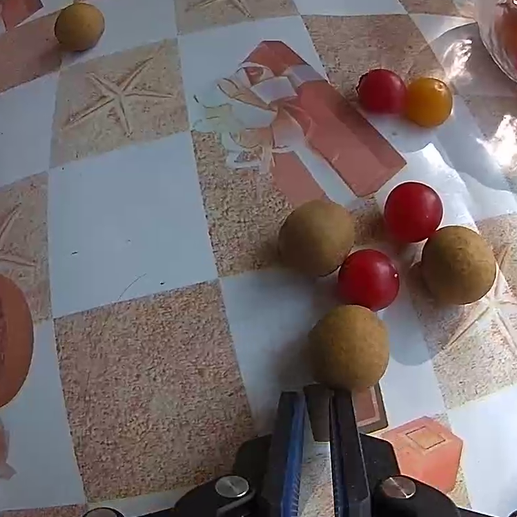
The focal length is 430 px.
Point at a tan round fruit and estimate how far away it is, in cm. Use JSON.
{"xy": [346, 348], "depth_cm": 11.9}
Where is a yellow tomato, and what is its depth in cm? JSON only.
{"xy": [429, 100], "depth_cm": 16.1}
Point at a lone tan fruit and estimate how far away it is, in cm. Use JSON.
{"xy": [79, 27], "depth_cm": 15.4}
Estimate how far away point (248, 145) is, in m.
0.160
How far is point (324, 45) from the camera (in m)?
0.182
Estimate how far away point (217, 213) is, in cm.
15.1
